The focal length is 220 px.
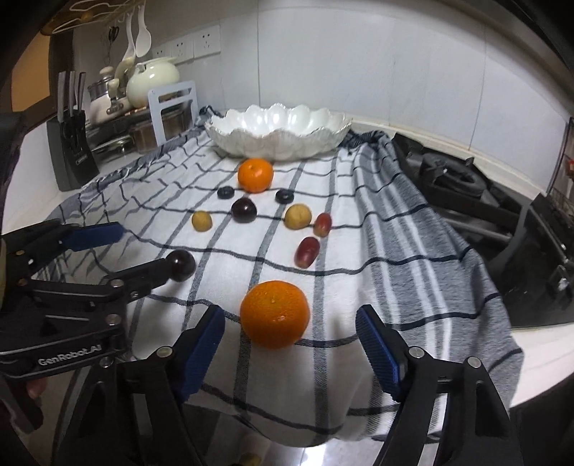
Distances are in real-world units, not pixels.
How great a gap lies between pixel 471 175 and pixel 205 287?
41.7cm

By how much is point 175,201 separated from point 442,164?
1.373 ft

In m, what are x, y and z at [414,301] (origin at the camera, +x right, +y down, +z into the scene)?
(0.098, 0.044, 0.151)

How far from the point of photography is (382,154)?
0.31m

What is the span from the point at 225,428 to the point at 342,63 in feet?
2.08

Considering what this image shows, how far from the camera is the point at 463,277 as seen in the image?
15.9 centimetres

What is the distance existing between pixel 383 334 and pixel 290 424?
8.2 cm

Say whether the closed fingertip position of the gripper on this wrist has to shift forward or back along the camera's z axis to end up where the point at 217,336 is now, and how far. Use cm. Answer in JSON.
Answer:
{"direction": "back", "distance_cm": 3.3}

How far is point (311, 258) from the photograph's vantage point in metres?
0.19

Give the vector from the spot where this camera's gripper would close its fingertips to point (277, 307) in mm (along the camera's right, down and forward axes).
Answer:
(-9, -1, -6)

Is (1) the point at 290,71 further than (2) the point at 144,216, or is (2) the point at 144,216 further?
(1) the point at 290,71

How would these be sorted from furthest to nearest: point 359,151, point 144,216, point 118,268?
point 359,151
point 144,216
point 118,268

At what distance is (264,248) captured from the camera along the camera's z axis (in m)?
0.21

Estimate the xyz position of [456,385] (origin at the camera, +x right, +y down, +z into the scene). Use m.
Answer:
(0.062, 0.052, 0.052)

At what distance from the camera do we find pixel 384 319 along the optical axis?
0.14m

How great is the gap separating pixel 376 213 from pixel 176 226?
222 mm

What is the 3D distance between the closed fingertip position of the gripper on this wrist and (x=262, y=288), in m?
0.02

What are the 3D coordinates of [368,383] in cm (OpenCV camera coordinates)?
(5.0, 8.7, 11.5)

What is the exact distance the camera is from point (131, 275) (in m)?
0.10

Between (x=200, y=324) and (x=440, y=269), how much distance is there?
19.6 cm

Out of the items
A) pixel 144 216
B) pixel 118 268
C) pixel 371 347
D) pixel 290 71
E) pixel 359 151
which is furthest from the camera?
pixel 290 71

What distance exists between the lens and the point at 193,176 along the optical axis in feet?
1.05

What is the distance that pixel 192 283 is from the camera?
0.17 m

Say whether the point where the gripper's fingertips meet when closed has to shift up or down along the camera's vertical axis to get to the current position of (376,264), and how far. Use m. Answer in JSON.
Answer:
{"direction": "up", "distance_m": 0.021}

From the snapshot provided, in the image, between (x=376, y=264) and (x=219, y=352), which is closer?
(x=219, y=352)

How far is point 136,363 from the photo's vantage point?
6.0cm
